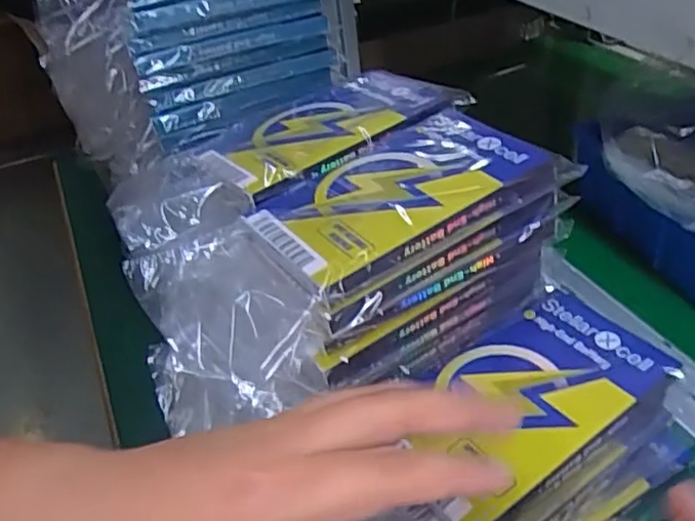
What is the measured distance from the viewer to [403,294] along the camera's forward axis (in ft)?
0.965

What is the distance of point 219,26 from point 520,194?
23.7 centimetres

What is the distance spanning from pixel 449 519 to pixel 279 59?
1.043ft

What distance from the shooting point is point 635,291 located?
1.589 ft

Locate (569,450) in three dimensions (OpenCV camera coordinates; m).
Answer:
(0.093, 0.080, 0.281)

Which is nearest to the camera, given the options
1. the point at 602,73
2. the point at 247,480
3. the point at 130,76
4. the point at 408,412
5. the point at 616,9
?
the point at 247,480

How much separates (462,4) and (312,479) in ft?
2.516

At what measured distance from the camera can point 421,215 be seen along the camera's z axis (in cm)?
29.2

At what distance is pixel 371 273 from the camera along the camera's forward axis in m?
0.277

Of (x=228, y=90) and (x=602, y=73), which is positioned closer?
(x=228, y=90)

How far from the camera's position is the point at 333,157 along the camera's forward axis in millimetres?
345

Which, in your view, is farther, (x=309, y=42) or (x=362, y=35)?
(x=362, y=35)

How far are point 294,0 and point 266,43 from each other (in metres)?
0.033

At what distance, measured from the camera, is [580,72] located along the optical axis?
0.818 meters

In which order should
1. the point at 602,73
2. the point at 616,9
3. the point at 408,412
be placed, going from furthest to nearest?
the point at 602,73 → the point at 616,9 → the point at 408,412

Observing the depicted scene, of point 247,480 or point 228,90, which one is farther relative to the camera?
point 228,90

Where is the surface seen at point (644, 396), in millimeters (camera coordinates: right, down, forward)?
(132, 60, 297)

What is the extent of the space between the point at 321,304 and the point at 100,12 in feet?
0.830

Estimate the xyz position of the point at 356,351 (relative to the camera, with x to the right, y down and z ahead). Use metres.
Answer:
(0.004, 0.040, 0.294)

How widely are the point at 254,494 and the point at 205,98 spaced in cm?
31.7

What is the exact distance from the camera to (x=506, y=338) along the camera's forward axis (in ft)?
1.088

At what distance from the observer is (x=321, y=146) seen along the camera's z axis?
0.354m

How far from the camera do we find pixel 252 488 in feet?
0.658
